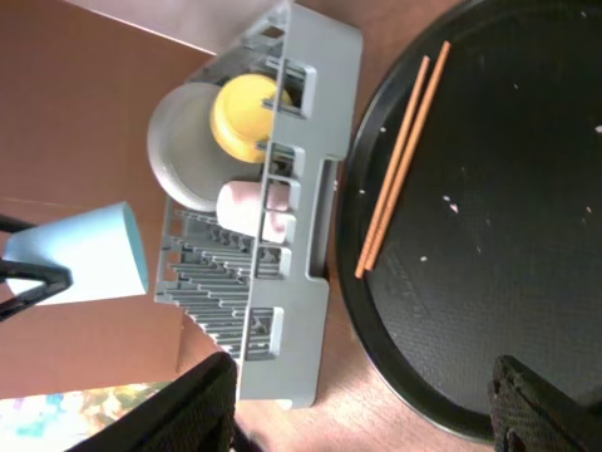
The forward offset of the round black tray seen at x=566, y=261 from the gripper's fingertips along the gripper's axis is 6.9 in.
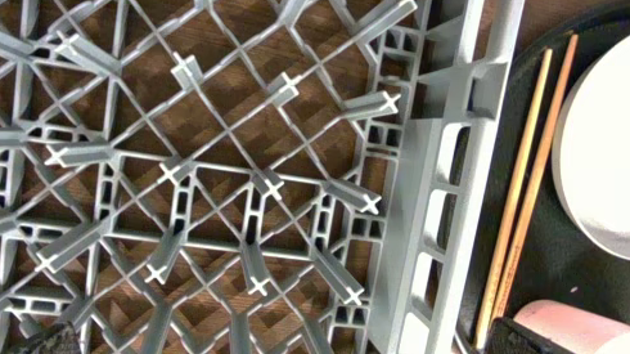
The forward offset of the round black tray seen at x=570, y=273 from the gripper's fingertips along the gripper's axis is 8.5 in.
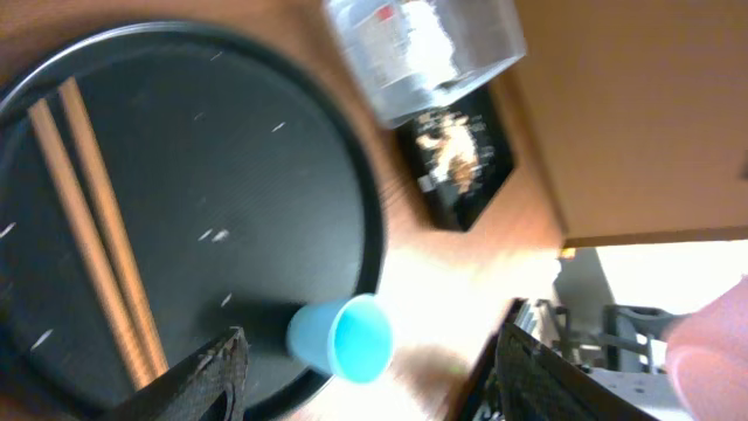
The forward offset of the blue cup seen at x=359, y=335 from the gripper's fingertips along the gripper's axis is 8.4 in.
